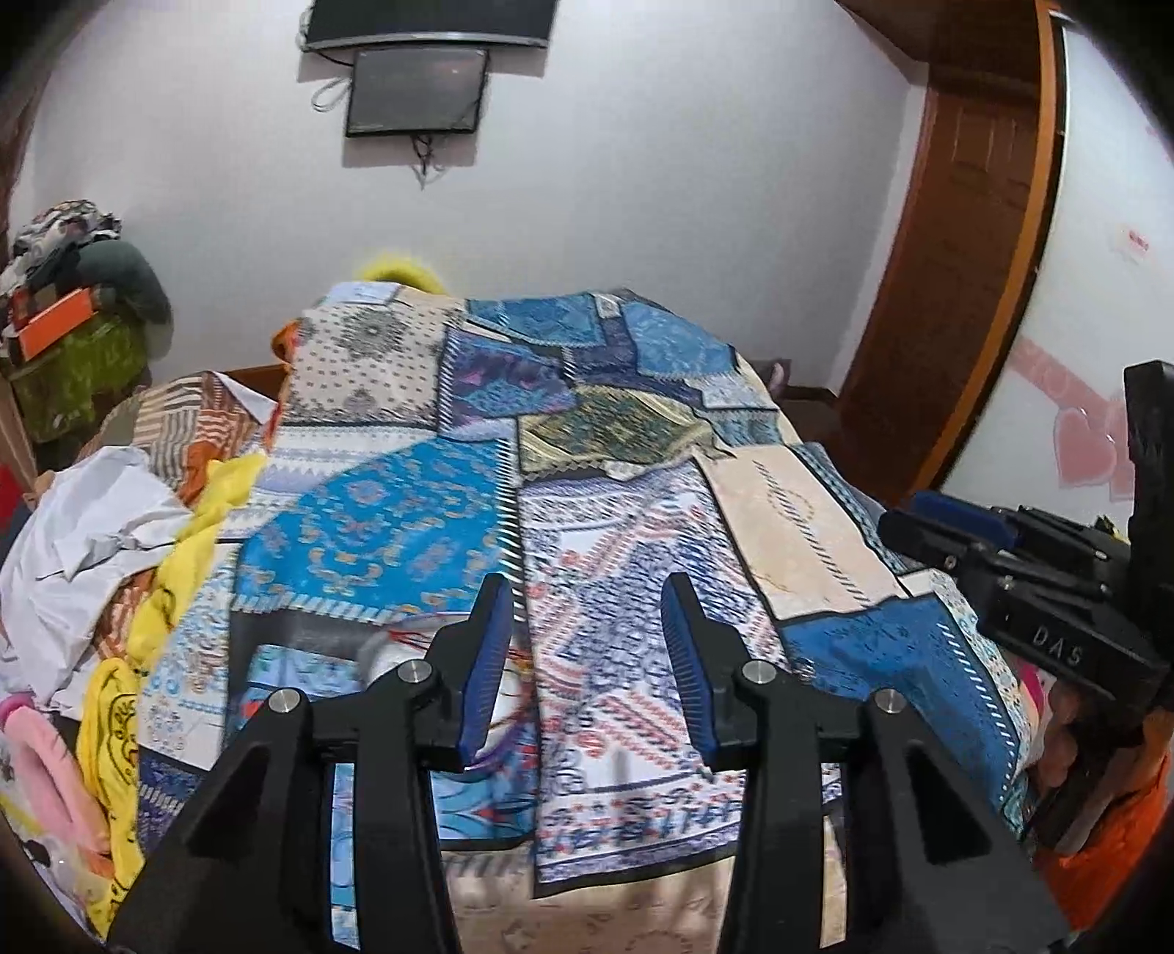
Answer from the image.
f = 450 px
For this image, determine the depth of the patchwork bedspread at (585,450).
19.3 in

